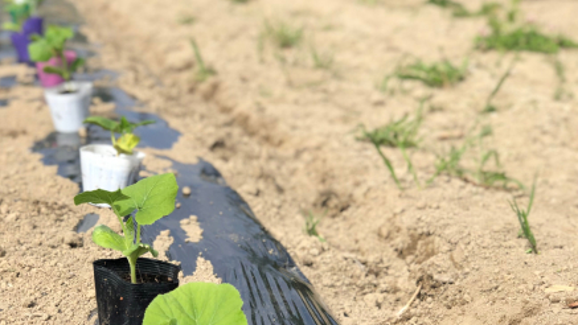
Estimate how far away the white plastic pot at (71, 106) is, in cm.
447.7
